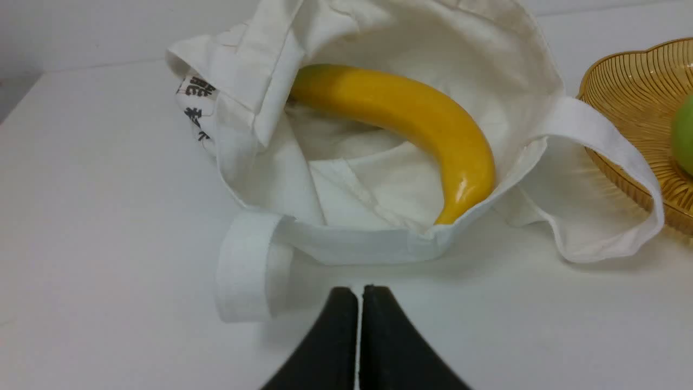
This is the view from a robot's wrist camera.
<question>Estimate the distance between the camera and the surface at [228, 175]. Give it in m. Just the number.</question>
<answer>0.273</answer>
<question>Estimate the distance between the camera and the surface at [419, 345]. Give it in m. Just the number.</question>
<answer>0.087</answer>
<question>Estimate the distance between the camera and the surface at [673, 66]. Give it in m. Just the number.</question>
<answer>0.394</answer>
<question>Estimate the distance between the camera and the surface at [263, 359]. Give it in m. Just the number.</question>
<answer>0.263</answer>
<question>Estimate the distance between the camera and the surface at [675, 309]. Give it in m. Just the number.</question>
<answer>0.266</answer>
